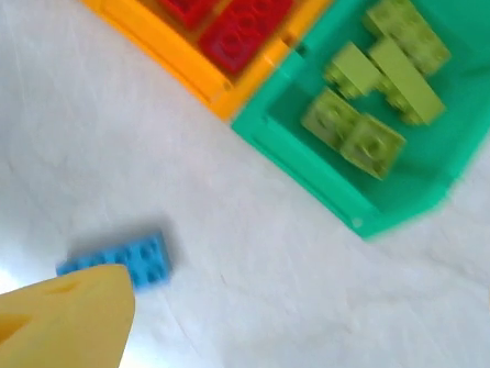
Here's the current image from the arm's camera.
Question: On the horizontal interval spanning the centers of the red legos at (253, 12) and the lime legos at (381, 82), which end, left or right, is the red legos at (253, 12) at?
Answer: Left

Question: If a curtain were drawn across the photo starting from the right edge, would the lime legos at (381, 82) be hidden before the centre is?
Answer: Yes

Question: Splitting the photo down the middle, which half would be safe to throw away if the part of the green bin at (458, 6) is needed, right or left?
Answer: Left

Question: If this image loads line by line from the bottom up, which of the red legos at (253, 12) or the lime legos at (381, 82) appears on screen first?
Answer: The lime legos

